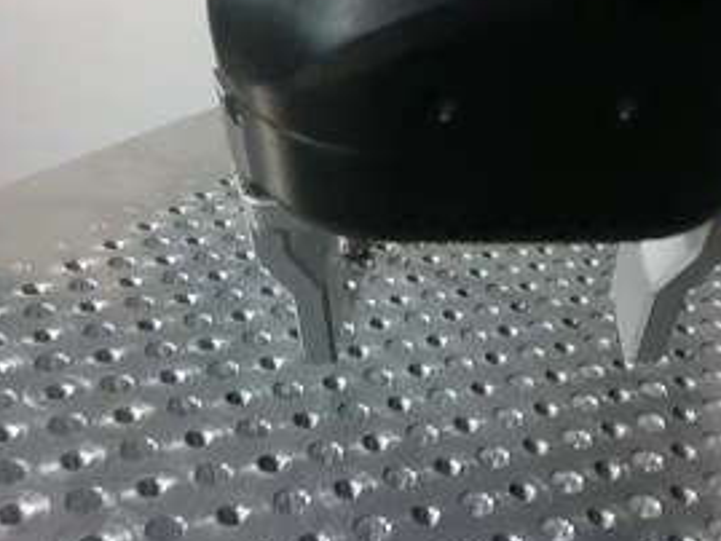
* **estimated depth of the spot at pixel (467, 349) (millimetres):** 262
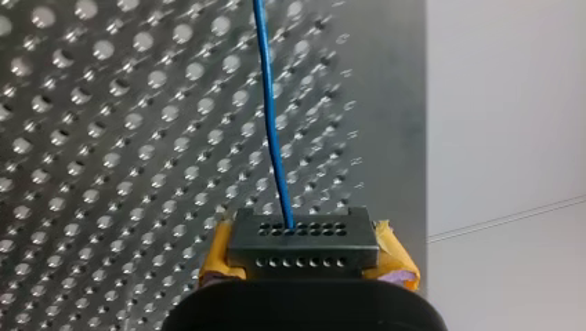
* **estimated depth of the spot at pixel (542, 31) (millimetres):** 995
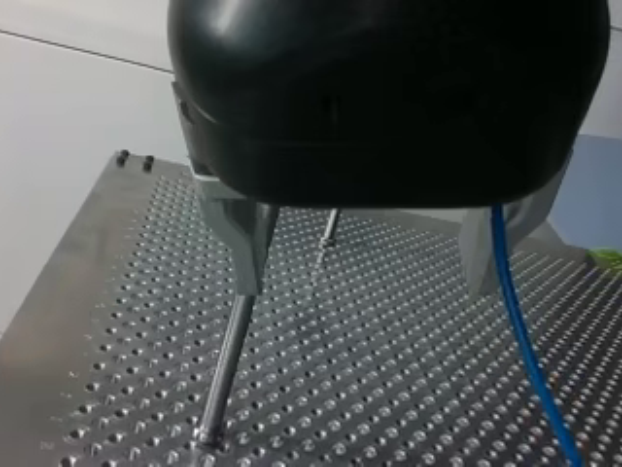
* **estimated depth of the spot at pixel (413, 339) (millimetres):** 508
